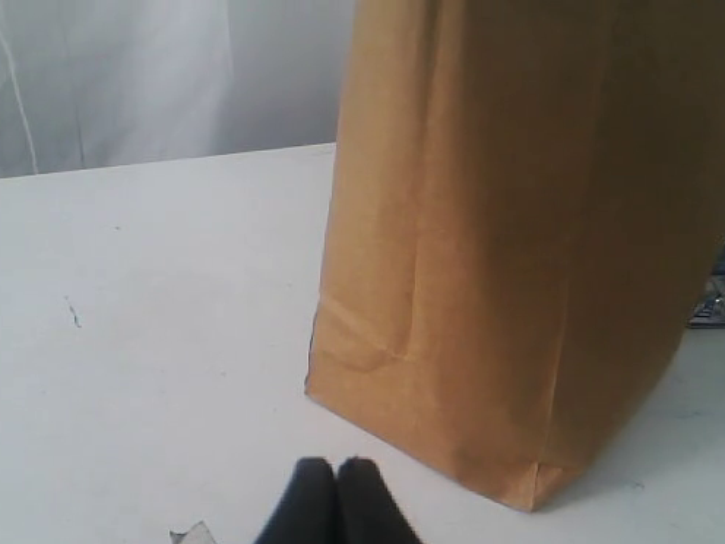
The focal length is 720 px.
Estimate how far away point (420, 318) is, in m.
0.303
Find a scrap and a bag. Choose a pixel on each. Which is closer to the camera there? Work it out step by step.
Scrap: at (193, 541), depth ≈ 31.5 cm
Bag: at (534, 220), depth ≈ 26.6 cm
Comparison: 26.6 < 31.5
Answer: bag
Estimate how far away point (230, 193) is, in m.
0.654
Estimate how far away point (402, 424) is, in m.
0.348
